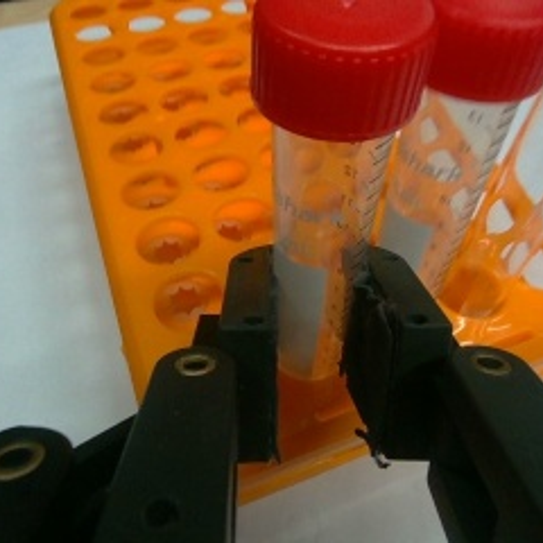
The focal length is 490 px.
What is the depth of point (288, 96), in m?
0.050
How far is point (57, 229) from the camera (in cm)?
21.2
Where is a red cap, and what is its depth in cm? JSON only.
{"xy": [342, 50], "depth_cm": 4.6}
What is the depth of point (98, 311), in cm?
18.5
